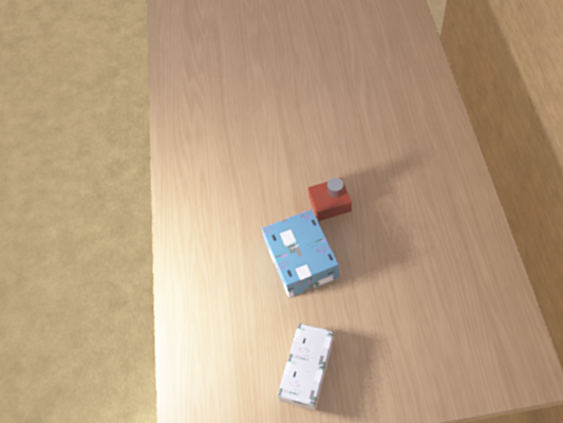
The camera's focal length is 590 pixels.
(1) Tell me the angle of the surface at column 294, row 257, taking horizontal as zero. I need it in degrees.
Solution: 0
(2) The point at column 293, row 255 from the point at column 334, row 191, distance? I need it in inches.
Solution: 6.1
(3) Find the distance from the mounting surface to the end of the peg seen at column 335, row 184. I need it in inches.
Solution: 1.0
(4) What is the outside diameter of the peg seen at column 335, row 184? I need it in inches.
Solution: 1.2
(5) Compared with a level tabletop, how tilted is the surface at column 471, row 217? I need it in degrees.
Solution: 0
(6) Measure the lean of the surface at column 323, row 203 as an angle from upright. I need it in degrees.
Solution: 89
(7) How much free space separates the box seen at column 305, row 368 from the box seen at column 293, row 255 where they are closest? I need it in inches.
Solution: 2.6
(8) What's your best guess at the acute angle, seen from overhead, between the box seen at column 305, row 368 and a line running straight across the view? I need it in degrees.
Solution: 73
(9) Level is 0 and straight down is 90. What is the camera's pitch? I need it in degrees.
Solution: 58
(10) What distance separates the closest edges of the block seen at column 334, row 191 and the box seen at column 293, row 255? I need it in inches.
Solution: 0.4
